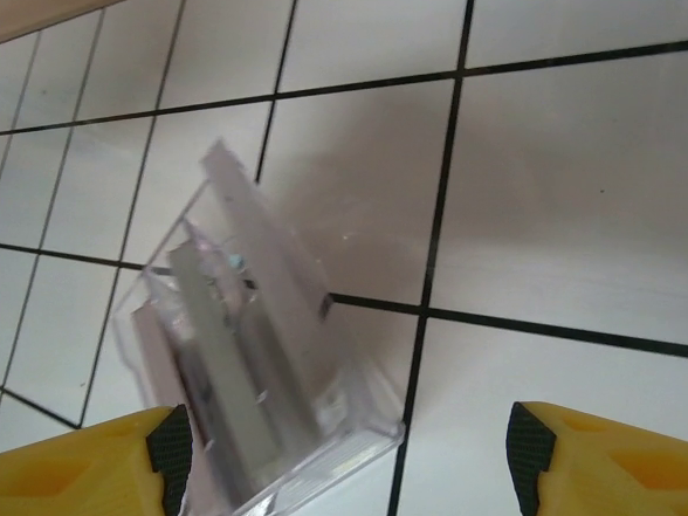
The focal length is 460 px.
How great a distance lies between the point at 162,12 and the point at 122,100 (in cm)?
6.7

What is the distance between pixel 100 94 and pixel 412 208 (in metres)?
0.274

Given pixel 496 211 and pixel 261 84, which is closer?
pixel 496 211

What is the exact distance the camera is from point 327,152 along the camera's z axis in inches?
8.66

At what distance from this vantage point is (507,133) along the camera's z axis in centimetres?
17.8

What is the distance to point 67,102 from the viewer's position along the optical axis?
360 mm

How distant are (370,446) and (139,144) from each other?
0.241 m

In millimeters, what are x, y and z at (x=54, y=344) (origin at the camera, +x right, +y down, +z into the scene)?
(-192, 57, 301)

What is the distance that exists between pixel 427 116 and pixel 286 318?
0.386 ft

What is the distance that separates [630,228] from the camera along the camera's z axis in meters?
0.151

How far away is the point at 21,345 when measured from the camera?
1.054 ft

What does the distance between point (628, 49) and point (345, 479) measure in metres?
0.190

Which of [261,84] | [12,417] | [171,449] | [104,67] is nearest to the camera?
[171,449]

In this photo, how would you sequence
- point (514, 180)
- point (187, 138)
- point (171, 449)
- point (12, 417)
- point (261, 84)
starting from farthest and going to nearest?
point (12, 417), point (187, 138), point (261, 84), point (514, 180), point (171, 449)

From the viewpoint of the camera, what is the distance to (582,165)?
16.2 cm

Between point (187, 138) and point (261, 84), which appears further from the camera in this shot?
point (187, 138)

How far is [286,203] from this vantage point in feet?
0.744

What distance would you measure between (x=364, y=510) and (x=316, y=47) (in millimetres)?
215

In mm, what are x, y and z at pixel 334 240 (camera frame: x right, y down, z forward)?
(-4, -8, 208)

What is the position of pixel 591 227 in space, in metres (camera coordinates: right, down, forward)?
(0.084, -0.010, 0.157)

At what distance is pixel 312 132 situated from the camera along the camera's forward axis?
0.227 metres

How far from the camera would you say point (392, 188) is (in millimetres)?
199
